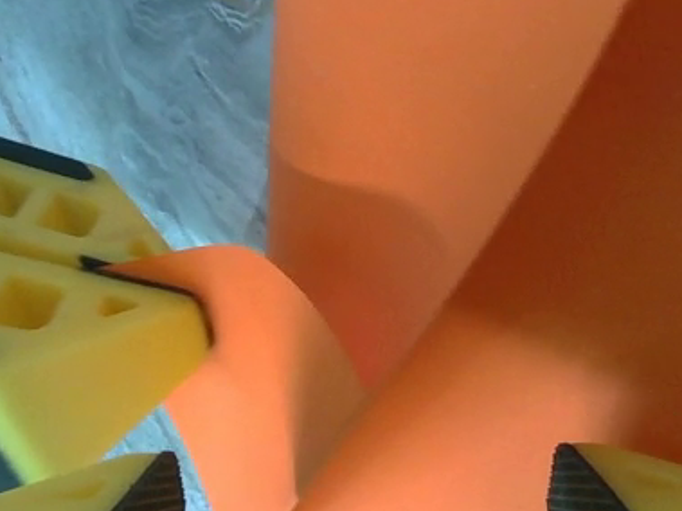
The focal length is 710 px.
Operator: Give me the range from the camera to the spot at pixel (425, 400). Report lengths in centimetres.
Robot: 12.2 cm
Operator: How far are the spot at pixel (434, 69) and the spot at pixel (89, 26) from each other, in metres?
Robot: 0.151 m
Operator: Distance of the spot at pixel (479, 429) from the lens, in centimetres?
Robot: 11.5 cm
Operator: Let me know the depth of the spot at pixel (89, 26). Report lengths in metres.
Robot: 0.218 m
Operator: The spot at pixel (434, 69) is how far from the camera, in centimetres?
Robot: 10.8 cm
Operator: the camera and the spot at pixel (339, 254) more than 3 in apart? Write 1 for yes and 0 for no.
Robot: 1
